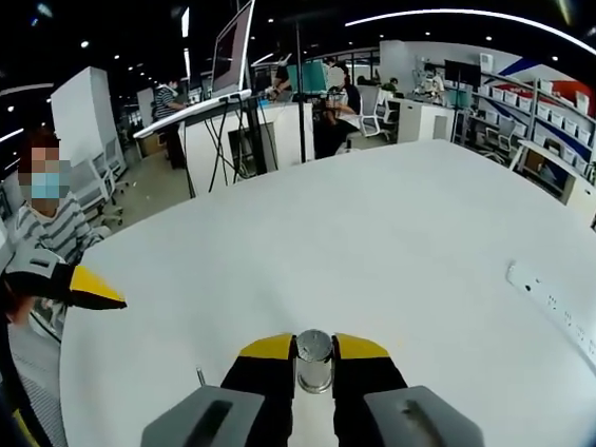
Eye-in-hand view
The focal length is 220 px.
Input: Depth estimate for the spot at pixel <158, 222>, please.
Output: 34.2cm
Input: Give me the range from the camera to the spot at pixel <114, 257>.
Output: 27.2cm
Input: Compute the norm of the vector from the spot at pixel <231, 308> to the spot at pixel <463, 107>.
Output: 443.6cm
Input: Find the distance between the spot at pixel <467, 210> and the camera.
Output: 30.8cm
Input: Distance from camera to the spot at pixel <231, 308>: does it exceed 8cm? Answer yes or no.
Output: Yes
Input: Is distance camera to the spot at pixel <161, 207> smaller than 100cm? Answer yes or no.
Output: No
